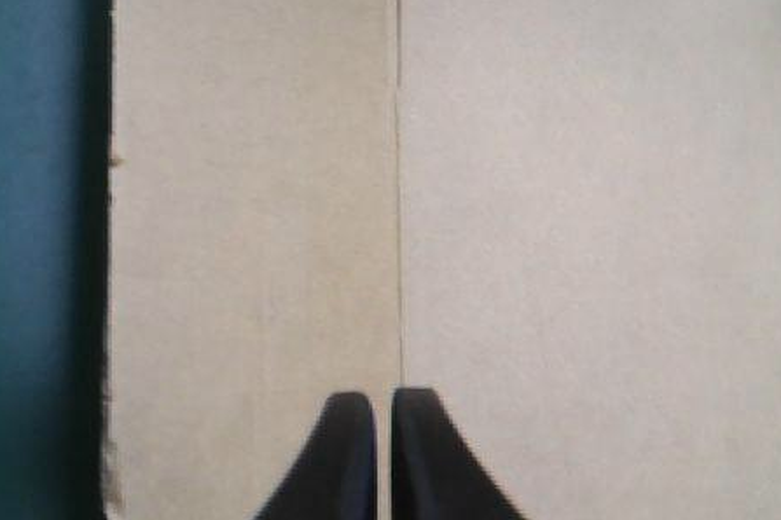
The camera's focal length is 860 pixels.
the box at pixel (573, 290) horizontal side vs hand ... right
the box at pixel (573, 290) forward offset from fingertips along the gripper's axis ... 163 mm
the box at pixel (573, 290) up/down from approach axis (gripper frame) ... 51 mm down
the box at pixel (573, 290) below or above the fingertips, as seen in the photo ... above
